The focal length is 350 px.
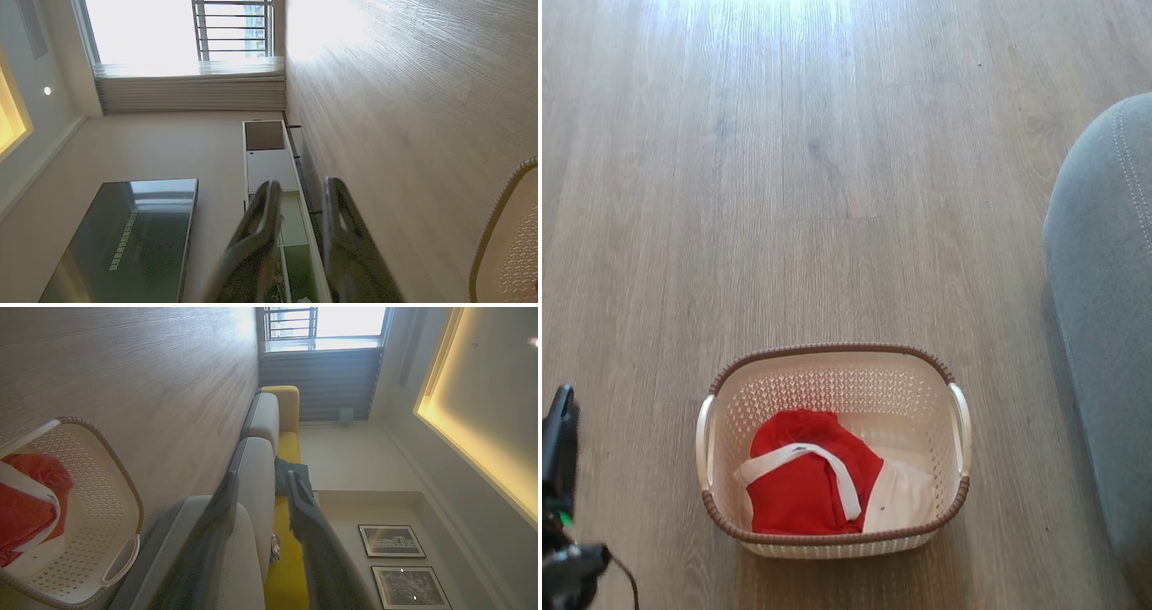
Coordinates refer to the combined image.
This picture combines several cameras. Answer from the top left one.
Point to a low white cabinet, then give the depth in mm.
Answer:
[271, 160], 2351 mm

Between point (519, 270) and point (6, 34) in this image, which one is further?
point (6, 34)

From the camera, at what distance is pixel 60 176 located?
3020mm

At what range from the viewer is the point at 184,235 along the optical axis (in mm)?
2228

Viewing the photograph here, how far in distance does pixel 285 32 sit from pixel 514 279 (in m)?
3.419

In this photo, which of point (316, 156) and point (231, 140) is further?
point (231, 140)

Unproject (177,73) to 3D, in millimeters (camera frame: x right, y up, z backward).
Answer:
(-940, 807, -3674)

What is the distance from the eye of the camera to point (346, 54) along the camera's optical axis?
155.4 centimetres

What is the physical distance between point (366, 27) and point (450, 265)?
2.834 ft

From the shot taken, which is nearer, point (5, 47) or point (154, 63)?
point (5, 47)

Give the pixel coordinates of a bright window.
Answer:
[166, 0]

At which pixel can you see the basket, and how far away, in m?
[519, 218], 0.411 m

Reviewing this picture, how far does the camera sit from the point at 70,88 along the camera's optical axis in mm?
3727

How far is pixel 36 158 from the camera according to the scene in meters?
3.319

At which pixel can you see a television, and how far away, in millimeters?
[121, 252], 2141 millimeters

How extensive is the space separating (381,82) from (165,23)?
3.068 metres

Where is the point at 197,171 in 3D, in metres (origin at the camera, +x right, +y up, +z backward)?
(-0.575, -0.171, -2.909)

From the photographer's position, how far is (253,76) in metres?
3.696

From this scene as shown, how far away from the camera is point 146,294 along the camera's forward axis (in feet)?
6.171

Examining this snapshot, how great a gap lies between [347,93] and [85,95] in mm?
3179

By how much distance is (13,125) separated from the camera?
3139mm
